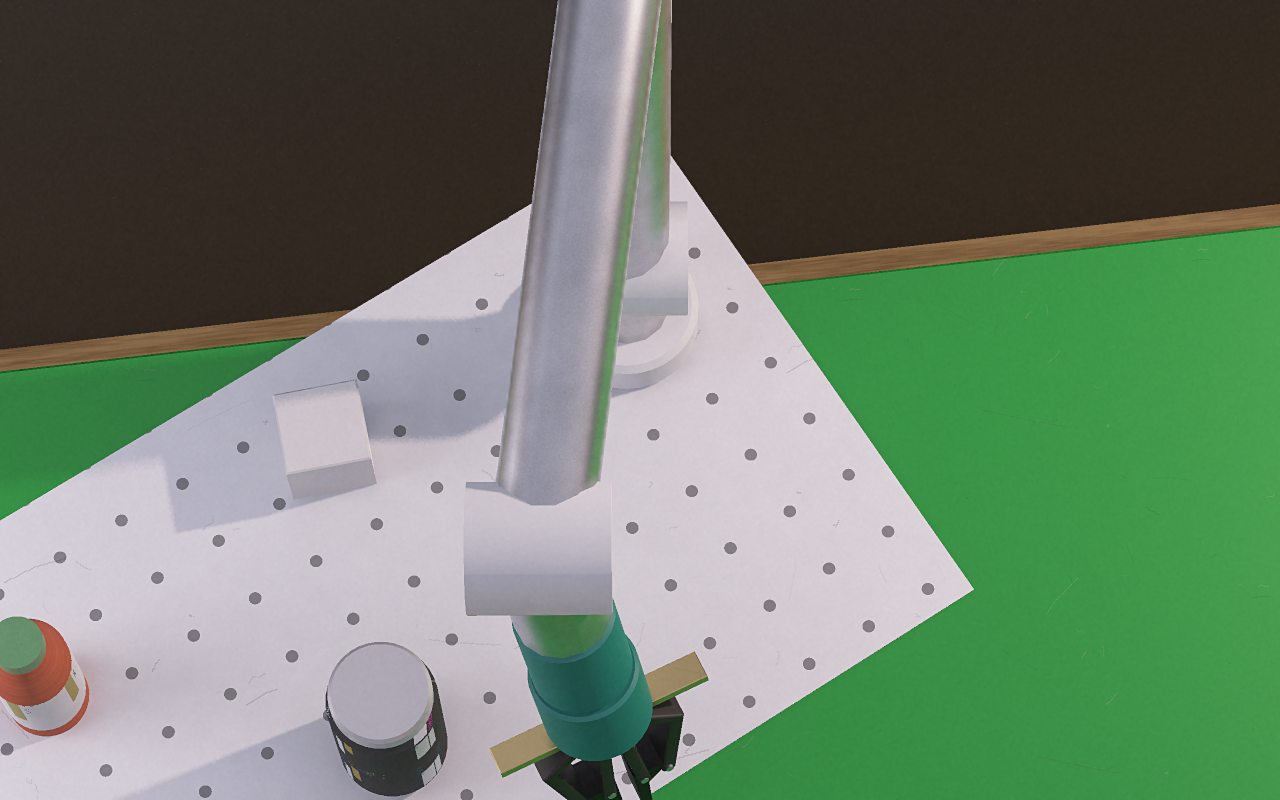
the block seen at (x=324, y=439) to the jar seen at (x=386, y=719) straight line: 0.21 m
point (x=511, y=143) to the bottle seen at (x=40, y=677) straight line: 0.70 m
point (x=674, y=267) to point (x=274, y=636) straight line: 0.33 m
